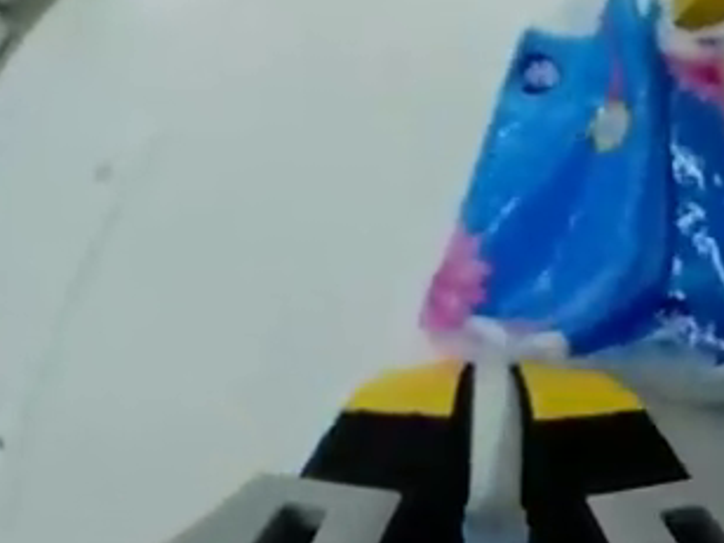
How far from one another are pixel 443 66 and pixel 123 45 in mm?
336

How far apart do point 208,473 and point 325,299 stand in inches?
3.48

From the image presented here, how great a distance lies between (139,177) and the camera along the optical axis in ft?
0.922

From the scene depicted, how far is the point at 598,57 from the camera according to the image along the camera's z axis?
0.154 meters

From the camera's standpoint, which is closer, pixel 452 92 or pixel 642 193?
pixel 642 193

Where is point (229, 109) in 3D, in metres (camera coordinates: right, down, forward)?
(-0.079, -0.088, 0.270)

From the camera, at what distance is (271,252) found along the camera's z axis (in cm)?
21.2

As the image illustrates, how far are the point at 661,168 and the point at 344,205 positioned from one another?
0.408ft

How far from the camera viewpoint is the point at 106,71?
38.1cm

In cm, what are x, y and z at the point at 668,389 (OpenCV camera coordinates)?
(8.6, 4.0, 12.5)

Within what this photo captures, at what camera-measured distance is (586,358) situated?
13.1 cm

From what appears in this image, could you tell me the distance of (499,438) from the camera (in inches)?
5.74

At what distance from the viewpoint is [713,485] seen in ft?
0.180

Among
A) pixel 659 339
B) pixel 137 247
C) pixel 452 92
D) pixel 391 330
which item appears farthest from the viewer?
pixel 137 247

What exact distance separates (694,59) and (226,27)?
0.301m

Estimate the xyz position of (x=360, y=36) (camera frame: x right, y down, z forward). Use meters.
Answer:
(-0.004, -0.126, 0.250)

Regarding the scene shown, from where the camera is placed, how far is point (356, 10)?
26.4 centimetres

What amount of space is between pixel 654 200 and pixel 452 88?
113 millimetres

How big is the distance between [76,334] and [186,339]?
0.094 metres

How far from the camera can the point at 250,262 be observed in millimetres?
215

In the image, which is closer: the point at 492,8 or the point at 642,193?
the point at 642,193

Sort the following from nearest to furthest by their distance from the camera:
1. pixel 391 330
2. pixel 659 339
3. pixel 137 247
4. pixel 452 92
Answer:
pixel 659 339 → pixel 391 330 → pixel 452 92 → pixel 137 247

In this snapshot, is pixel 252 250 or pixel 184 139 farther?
pixel 184 139
